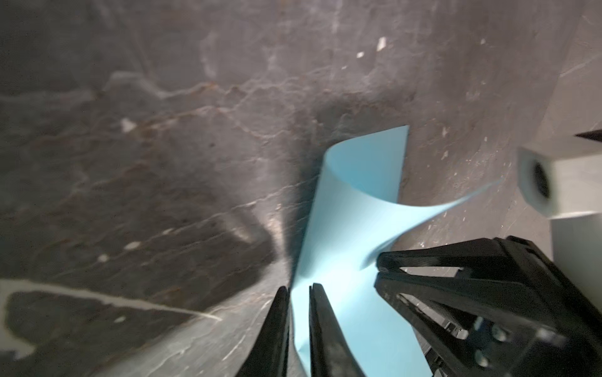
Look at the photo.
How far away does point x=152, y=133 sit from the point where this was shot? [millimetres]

Roughly 61 millimetres

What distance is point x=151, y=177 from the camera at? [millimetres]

Roughly 64 millimetres

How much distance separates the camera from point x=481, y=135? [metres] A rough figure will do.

Roughly 0.24 metres

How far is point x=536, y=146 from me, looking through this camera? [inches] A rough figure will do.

Roughly 4 inches

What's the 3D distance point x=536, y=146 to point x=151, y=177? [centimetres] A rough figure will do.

Roughly 17 centimetres

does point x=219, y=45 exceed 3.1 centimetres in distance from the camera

Yep

